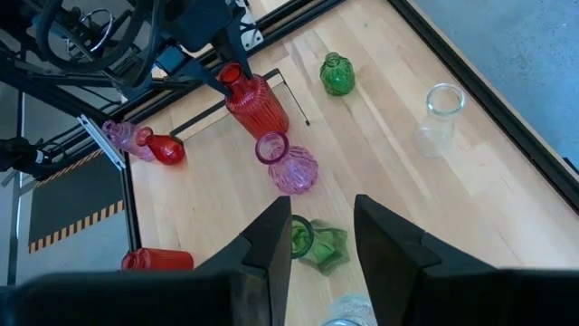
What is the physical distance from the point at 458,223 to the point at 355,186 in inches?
6.60

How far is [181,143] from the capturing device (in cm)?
49.5

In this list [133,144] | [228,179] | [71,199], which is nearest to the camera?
[228,179]

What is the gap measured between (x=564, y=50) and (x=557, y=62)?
0.068 m

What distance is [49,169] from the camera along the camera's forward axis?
790 mm

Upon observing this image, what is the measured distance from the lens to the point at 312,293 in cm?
35.1

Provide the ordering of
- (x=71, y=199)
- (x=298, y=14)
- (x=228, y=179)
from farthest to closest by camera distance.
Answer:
(x=71, y=199)
(x=298, y=14)
(x=228, y=179)

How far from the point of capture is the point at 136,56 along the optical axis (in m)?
0.274

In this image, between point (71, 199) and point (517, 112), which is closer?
point (517, 112)

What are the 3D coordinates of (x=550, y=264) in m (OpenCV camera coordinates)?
(0.363, 0.142, 0.398)

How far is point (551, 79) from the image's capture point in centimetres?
128.1

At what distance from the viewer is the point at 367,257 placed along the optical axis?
0.089 m

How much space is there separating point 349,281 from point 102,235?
5.985ft

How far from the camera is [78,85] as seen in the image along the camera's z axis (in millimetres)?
610

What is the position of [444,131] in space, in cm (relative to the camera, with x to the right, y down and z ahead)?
(23.8, -4.6, 44.0)

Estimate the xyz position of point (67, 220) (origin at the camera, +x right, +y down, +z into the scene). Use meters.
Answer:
(-1.416, 0.377, 1.864)

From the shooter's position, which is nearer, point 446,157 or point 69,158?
point 446,157

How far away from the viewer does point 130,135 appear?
0.622 m

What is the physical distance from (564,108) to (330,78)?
4.186 feet

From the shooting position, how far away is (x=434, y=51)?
55.9 centimetres

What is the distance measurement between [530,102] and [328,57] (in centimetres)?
123.2

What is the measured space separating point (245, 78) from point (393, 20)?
17.40 inches
